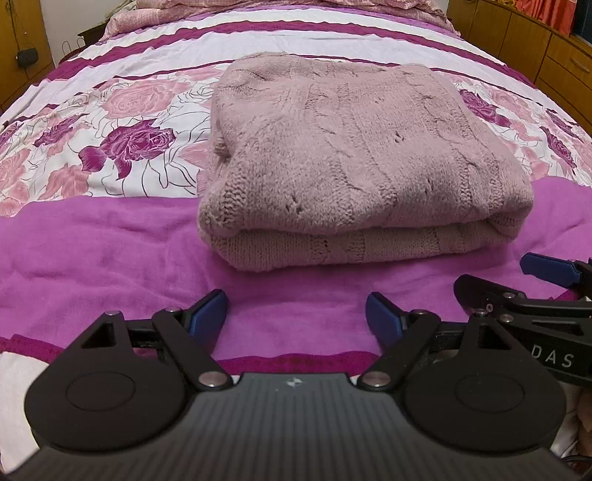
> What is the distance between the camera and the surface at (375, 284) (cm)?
roughly 15.9 cm
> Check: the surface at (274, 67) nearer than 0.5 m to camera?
yes
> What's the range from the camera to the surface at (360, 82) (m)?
roughly 0.199 m
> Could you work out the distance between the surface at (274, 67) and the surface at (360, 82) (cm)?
roughly 7.6 cm
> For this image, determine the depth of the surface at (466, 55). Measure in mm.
roughly 567 mm
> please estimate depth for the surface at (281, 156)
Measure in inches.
roughly 5.0 in
